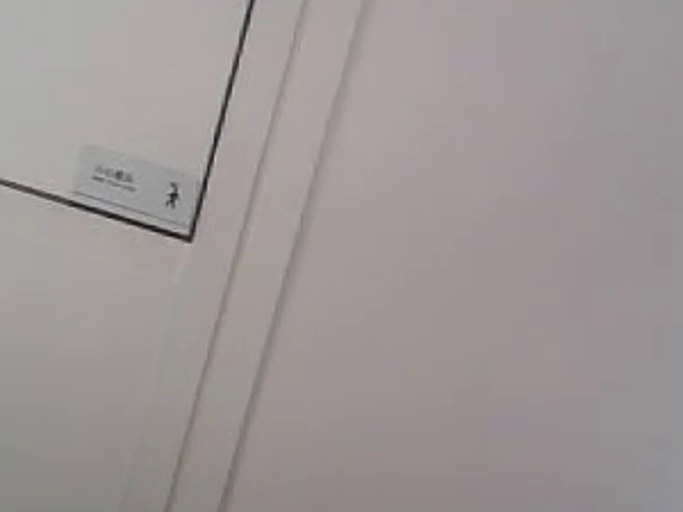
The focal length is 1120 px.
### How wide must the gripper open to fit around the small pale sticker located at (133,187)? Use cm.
6.5 cm

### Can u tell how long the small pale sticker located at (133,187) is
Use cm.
14.1 cm

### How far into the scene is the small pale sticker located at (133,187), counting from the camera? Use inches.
48.7 in

